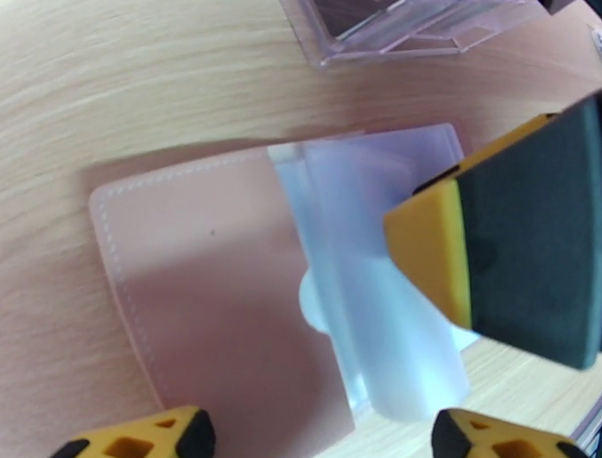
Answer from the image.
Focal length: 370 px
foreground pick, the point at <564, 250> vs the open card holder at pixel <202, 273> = point at <564, 250>
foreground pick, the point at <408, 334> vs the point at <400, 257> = point at <400, 257>
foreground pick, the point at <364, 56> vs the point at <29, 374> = point at <29, 374>
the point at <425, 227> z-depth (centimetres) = 8.4
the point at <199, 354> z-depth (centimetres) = 10.2
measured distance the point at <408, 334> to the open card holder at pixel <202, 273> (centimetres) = 7.4
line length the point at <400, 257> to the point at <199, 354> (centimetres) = 6.6
